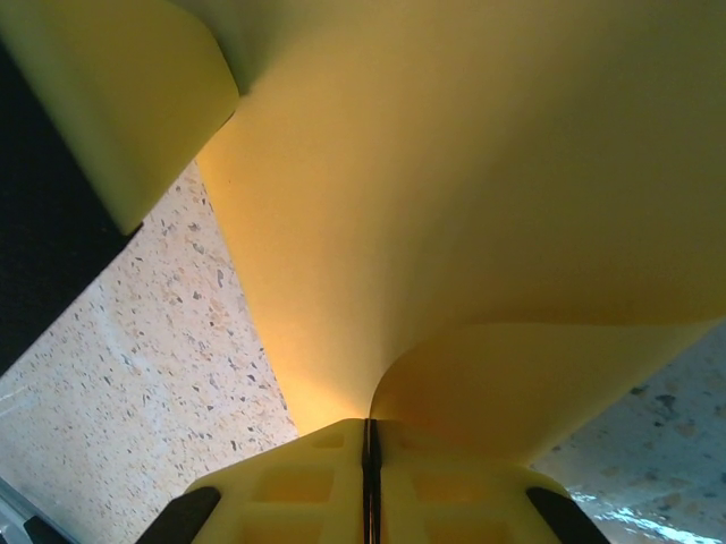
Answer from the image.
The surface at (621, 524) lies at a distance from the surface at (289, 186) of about 0.09 m.
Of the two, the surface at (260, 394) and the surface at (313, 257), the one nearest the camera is the surface at (313, 257).
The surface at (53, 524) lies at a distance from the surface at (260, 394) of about 0.38 m.
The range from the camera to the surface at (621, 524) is 0.08 m.
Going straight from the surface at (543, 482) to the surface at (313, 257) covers 0.06 m.
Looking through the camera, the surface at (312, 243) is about 0.09 m away.
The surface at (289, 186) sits 0.09 m from the camera.
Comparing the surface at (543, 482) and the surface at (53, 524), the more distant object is the surface at (53, 524).
